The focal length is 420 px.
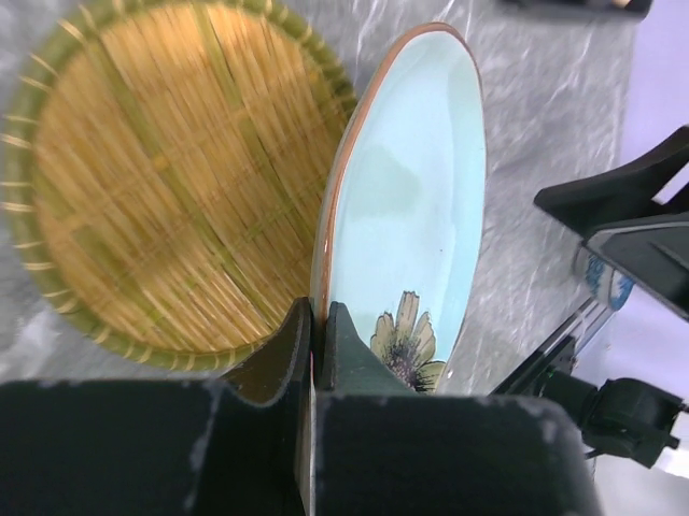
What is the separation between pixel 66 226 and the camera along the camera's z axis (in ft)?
0.528

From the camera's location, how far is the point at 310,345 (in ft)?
0.330

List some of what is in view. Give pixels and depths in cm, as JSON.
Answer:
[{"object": "woven mat", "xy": [151, 183], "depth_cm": 18.5}, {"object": "pale green plate", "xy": [413, 194], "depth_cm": 21.0}]

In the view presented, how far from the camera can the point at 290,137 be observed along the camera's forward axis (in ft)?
0.742

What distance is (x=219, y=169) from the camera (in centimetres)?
20.6

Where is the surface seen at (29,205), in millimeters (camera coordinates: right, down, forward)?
(-112, -20, 148)

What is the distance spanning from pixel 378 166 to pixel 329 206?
56mm

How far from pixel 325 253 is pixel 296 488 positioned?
2.69 inches

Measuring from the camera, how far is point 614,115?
0.565m

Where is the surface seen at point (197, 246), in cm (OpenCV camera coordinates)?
(-7.1, -0.7, 20.6)

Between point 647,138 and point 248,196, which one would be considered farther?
point 647,138

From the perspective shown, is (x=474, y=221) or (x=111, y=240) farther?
(x=474, y=221)

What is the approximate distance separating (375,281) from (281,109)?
0.337 ft

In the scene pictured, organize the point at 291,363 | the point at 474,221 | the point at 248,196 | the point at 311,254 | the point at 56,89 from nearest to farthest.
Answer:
1. the point at 291,363
2. the point at 56,89
3. the point at 248,196
4. the point at 311,254
5. the point at 474,221

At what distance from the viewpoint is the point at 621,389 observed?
487 millimetres

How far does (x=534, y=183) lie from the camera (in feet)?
1.477

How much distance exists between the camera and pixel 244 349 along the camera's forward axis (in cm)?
22.1

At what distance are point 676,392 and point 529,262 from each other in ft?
1.644
